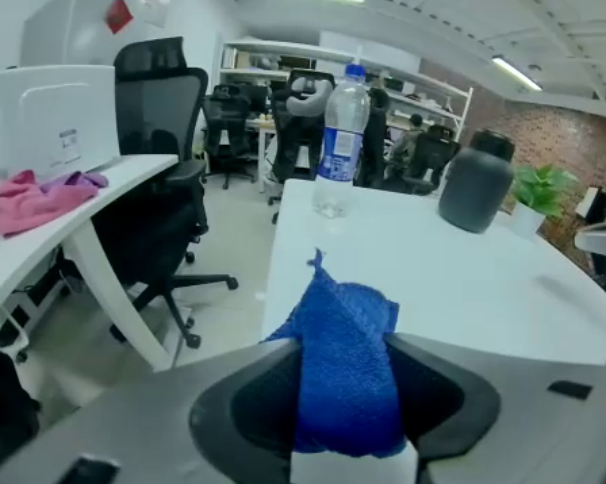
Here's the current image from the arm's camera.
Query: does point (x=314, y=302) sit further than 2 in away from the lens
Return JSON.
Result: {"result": true}
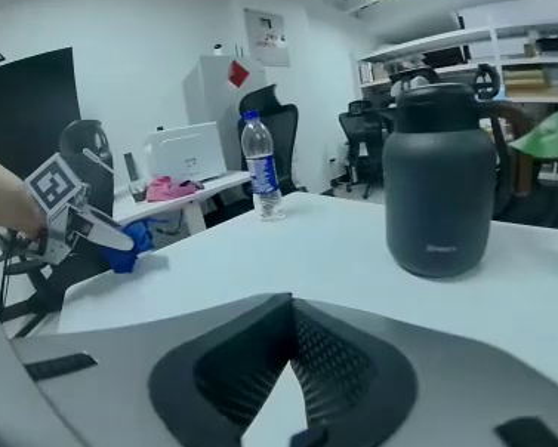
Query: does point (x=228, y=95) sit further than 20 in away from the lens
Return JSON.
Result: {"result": true}
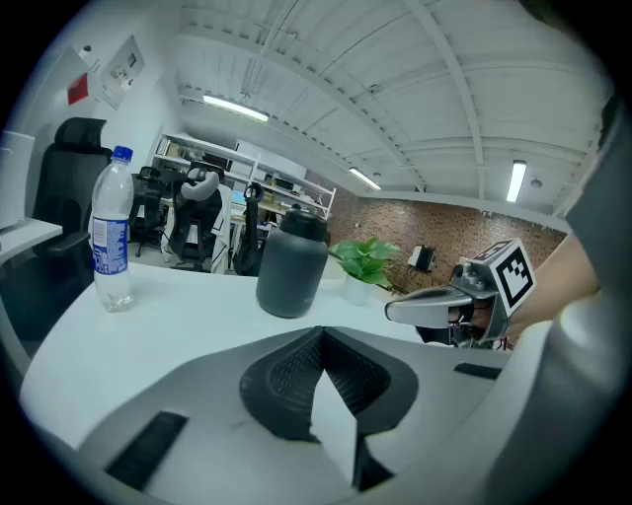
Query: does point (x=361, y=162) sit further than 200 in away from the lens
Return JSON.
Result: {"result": false}
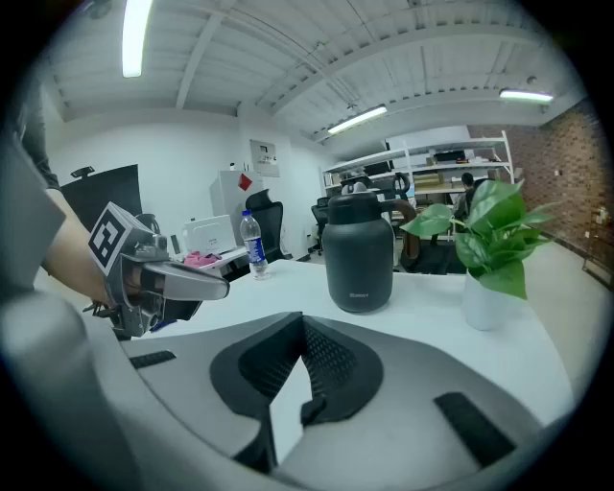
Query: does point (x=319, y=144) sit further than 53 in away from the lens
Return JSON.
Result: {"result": true}
